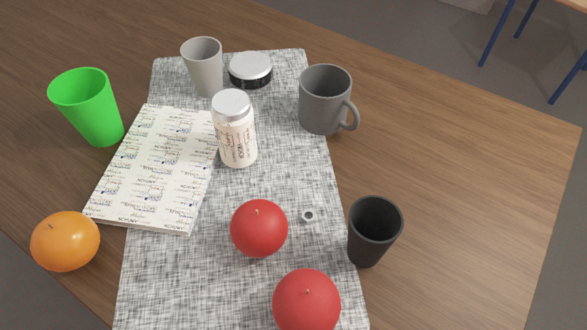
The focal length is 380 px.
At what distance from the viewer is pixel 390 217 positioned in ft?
1.550

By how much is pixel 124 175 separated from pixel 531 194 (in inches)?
24.79

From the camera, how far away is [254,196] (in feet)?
1.893

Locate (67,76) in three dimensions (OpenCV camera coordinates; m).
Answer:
(-0.353, -0.137, 0.587)

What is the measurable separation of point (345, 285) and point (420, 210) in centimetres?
16.7

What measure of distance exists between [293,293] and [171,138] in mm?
345

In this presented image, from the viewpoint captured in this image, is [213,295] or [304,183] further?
[304,183]

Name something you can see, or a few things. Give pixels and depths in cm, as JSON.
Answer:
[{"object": "cup", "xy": [204, 69], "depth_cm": 64.4}, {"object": "book", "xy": [158, 172], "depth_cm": 58.3}, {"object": "mug", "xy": [325, 109], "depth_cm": 60.3}]

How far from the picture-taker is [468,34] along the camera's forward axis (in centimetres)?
215.5

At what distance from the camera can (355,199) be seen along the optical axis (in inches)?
22.69

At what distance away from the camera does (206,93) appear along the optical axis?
695 millimetres

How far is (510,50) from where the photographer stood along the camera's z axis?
2066 mm

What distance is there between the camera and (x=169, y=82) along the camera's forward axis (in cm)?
73.3

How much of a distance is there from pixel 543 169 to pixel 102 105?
70.5cm

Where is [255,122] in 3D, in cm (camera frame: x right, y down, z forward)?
(-6.7, -7.5, 67.1)

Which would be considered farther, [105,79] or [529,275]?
[105,79]

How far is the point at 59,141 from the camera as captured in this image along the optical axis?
0.642 meters

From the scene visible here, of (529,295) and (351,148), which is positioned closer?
(529,295)
